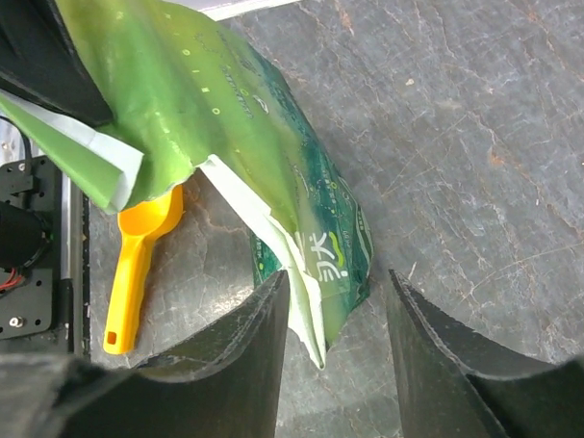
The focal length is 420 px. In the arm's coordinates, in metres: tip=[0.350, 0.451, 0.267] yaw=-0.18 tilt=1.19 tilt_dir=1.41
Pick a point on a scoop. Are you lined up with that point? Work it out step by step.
Scoop: pixel (147, 220)
Going straight down, the gripper lands at: (358, 332)
Error right in the image ≈ -0.200 m
Error up in the image ≈ 0.106 m
Image right, in the arm's axes = (cos(yaw), sin(yaw)) = (cos(-0.18), sin(-0.18)) = (0.984, -0.179)
Image up, in the arm's axes = (-sin(yaw), cos(yaw)) = (0.179, 0.984)
Move = error right × image right + error up × image up = -0.200 × (0.984, -0.179) + 0.106 × (0.179, 0.984) = (-0.178, 0.140) m
Target = tip + move = (0.350, 0.451) + (-0.178, 0.140) = (0.172, 0.591) m
Length of the move = √((-0.178)² + 0.140²) = 0.226 m
Lined up (within 0.02 m)? 0.226 ≥ 0.02, so no
